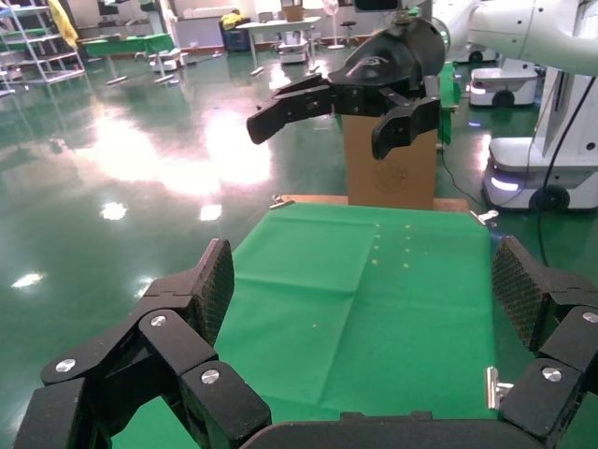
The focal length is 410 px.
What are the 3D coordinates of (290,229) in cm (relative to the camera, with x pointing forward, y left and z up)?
(106.7, 2.0, -1.4)

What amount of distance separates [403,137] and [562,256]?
197.9 centimetres

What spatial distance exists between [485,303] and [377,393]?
11.90 inches

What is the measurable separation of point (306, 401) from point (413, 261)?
0.417 meters

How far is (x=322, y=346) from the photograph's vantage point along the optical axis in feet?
2.378

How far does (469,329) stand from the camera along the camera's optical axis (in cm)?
71.3

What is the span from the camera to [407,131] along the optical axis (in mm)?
281

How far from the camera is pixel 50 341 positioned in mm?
1990

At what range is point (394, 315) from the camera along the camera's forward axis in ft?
2.513

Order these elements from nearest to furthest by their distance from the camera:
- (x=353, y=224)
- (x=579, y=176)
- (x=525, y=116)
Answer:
(x=353, y=224) → (x=579, y=176) → (x=525, y=116)

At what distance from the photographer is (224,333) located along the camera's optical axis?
2.564ft

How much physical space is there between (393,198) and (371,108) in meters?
1.613

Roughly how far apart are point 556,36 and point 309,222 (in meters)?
0.705

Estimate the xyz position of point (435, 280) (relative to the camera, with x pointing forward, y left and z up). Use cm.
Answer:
(84.2, -29.3, -11.9)

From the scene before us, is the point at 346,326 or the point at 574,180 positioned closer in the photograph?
the point at 346,326

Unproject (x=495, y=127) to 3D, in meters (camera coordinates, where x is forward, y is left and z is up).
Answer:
(3.455, -1.744, 0.857)

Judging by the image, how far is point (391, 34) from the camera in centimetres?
37.8

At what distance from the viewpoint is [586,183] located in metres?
2.052

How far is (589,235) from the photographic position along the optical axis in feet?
6.457

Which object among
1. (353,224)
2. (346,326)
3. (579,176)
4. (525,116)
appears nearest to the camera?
(346,326)

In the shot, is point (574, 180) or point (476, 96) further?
point (476, 96)

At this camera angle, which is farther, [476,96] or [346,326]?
[476,96]

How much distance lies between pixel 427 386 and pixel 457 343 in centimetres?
11.1
